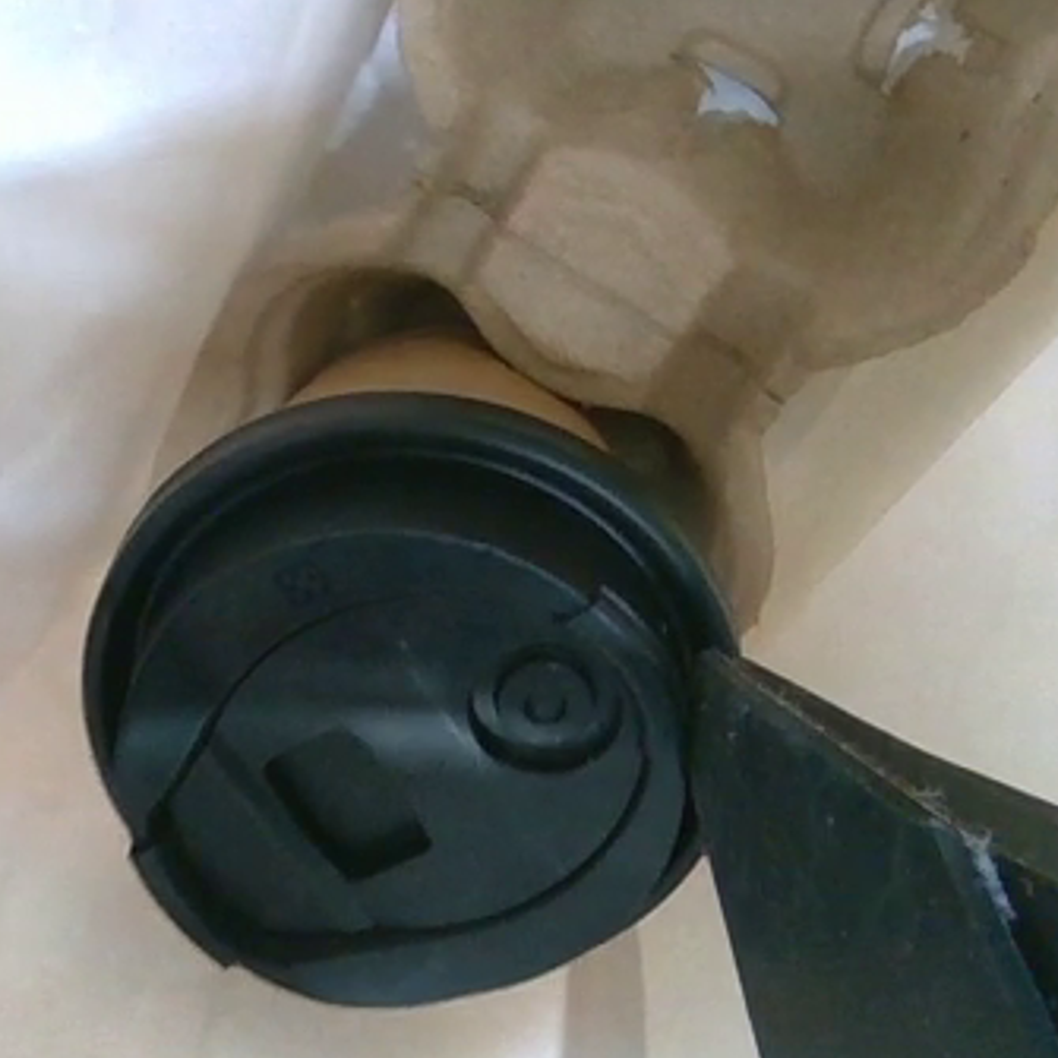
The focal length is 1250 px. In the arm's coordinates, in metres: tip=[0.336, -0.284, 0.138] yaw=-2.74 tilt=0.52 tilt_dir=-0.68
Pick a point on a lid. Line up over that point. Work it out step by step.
Lid: at (456, 705)
Spot straight below the gripper: (328, 673)
Offset right in the picture ≈ 0.017 m
Offset up in the picture ≈ 0.004 m
Picture right, in the arm's axes = (cos(yaw), sin(yaw)) = (cos(-2.74), sin(-2.74)) = (-0.920, -0.391)
Picture up, in the arm's axes = (-sin(yaw), cos(yaw)) = (0.391, -0.920)
Move = offset right × picture right + offset up × picture up = 0.017 × (-0.920, -0.391) + 0.004 × (0.391, -0.920) = (-0.014, -0.010) m
Target = tip + move = (0.336, -0.284) + (-0.014, -0.010) = (0.322, -0.294) m
Length of the move = √((-0.014)² + (-0.010)²) = 0.017 m
Lined up before moving (within 0.02 m)? 0.017 < 0.02, so yes
